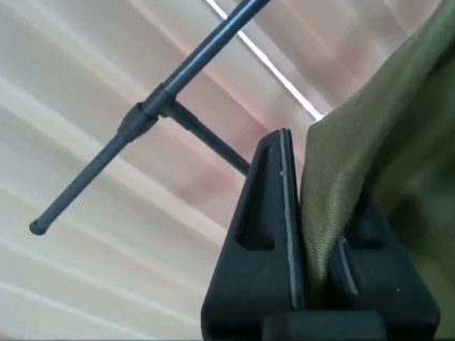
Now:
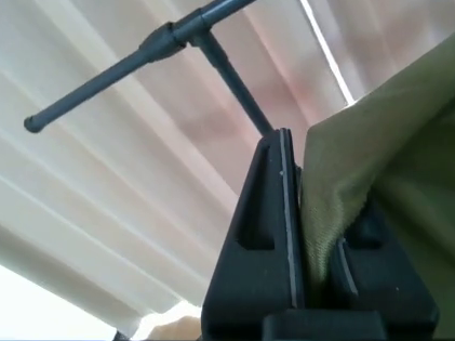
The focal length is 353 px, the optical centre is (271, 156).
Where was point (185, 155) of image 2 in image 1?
[188, 218]
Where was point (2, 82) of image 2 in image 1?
[2, 197]
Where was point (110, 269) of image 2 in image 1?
out of view
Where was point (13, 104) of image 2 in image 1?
[16, 213]
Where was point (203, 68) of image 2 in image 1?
[182, 135]
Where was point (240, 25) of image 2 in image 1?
[206, 86]
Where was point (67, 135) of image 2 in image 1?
[73, 231]
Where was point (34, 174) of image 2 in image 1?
[49, 278]
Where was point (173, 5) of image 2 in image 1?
[142, 86]
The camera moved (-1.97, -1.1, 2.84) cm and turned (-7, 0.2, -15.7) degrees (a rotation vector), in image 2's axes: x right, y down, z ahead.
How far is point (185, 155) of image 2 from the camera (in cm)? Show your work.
Match in image 1: (188, 218)
Lens distortion: small
Corrected for the turn = (188, 218) rotated by (7, -0.2, 15.7) degrees = (180, 150)
Disparity in x = 180 − 185 = -5 px, too small to triangulate
Depth ≈ 86.8 cm
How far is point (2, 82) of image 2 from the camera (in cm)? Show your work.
Match in image 1: (2, 197)
Lens distortion: small
Corrected for the turn = (2, 197) rotated by (7, -0.2, 15.7) degrees = (3, 79)
Disparity in y = 79 − 82 = -3 px, too small to triangulate
Depth ≈ 75.7 cm
